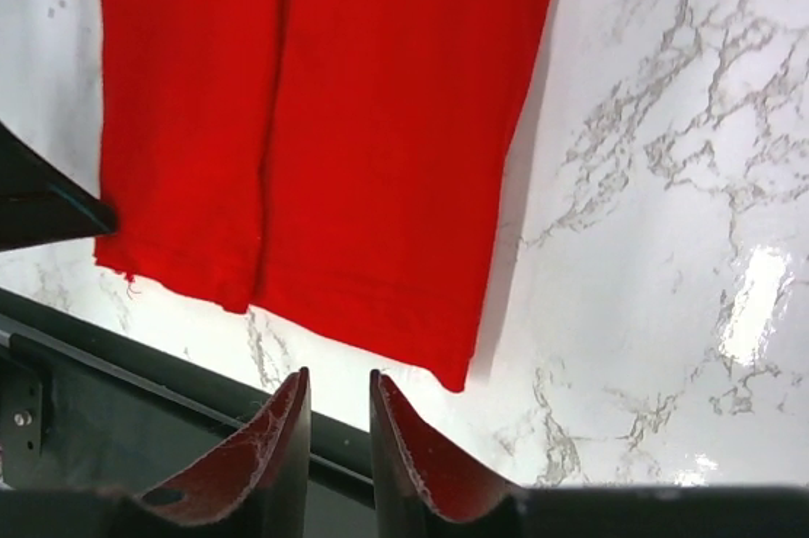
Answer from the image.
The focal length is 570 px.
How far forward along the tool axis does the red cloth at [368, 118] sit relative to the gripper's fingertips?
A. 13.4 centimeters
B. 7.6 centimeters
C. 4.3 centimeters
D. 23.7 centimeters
A
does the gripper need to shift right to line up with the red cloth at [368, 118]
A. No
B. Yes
B
